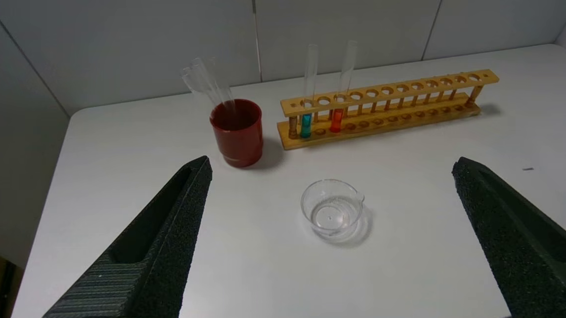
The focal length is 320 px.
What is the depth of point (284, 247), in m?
0.451
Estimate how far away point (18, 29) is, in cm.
52.4
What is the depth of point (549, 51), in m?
0.785
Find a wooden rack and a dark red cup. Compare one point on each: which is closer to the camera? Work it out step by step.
Wooden rack: at (374, 110), depth ≈ 61.3 cm
Dark red cup: at (232, 136), depth ≈ 48.3 cm
Comparison: 48.3 < 61.3
Closer: dark red cup
